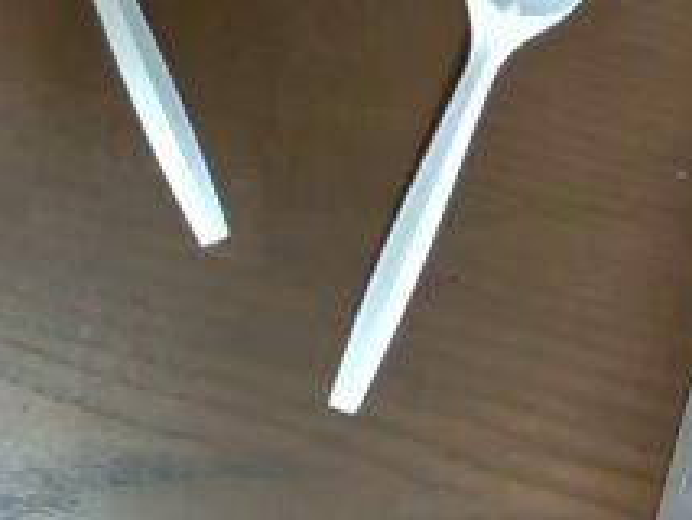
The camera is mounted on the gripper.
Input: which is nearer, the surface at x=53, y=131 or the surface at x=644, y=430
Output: Depth-wise, of the surface at x=53, y=131 and the surface at x=644, y=430, the nearer is the surface at x=53, y=131.
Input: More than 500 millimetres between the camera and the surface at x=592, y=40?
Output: no
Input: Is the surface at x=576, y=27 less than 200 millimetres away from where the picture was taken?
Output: no
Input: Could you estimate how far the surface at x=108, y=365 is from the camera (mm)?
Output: The surface at x=108, y=365 lies at roughly 273 millimetres from the camera.
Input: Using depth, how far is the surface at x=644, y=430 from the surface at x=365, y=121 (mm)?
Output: The vector from the surface at x=644, y=430 to the surface at x=365, y=121 has a length of 116 millimetres.
